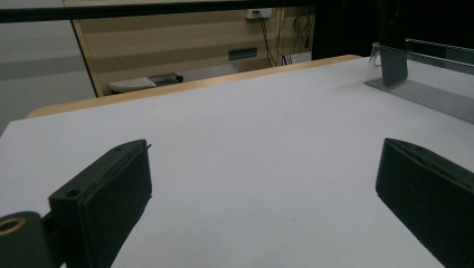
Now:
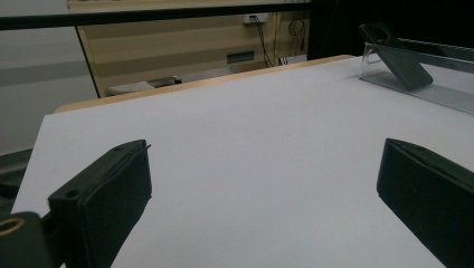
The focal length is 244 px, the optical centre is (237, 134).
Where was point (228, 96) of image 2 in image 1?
[217, 101]
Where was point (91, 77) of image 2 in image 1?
[87, 73]
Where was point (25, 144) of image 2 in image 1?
hidden
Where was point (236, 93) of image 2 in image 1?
[227, 97]
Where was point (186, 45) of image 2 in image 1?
[186, 40]
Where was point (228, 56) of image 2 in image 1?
[230, 52]
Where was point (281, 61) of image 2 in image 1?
[285, 59]
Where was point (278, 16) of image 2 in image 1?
[283, 11]
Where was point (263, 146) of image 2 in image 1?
[248, 165]
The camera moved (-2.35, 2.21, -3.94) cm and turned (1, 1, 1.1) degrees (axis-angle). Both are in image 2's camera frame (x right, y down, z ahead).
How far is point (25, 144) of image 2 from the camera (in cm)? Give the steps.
Match in image 1: hidden, so can't triangulate
Depth by eye ≈ 125.6 cm
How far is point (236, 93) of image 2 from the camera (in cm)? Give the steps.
Match in image 1: (227, 97)
Lens distortion: small
Corrected for the turn = (227, 97) rotated by (-1, -1, -1.1) degrees = (222, 102)
Disparity in x = 222 - 236 = -14 px
Pixels from centre = 222 - 237 = -15 px
Depth = (focal length · move right - pixels from centre · move ahead) / disparity = (244 · (-2.35) - (-15) · (-3.94)) / (-14) = (-573.4 - 59.1) / (-14) = -632.5 / (-14) = 45.2 cm
